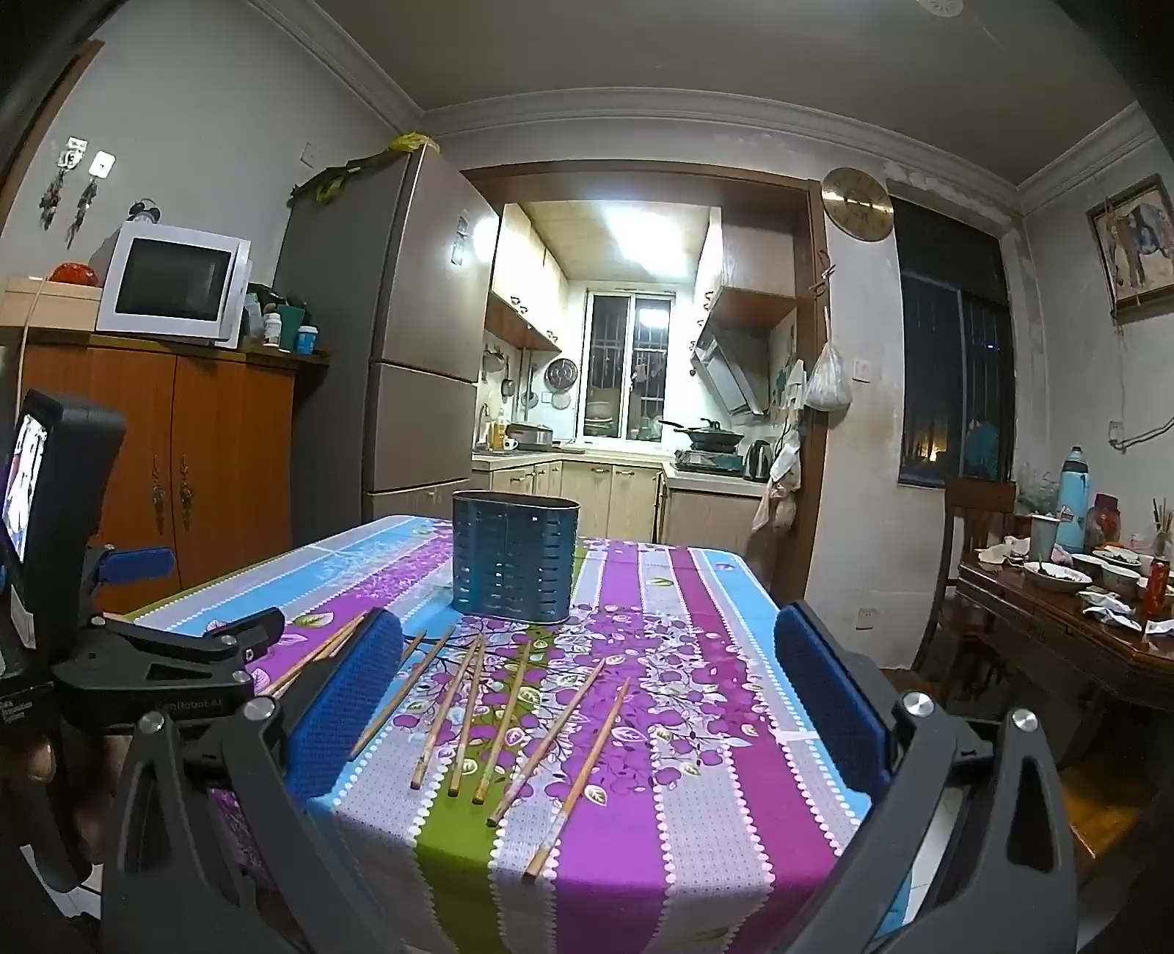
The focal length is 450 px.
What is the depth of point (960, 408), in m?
1.517
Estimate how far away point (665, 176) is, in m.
1.571
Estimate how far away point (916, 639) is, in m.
1.553
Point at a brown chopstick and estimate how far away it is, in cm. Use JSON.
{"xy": [527, 770], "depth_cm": 25.9}
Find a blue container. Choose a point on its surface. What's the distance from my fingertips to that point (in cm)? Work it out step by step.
Where the fingertips would meet: at (592, 609), depth ≈ 12.9 cm
Blue container: at (511, 541), depth ≈ 50.2 cm
Forward = object depth - fingertip depth = 50.2 - 12.9 = 37.3 cm
Right of the fingertips ≈ -8.8 cm
Down from the fingertips ≈ 2.7 cm
Distance = sqrt(forward^2 + right^2 + down^2) = sqrt(37.3^2 + (-8.8)^2 + 2.7^2) = 38.4 cm
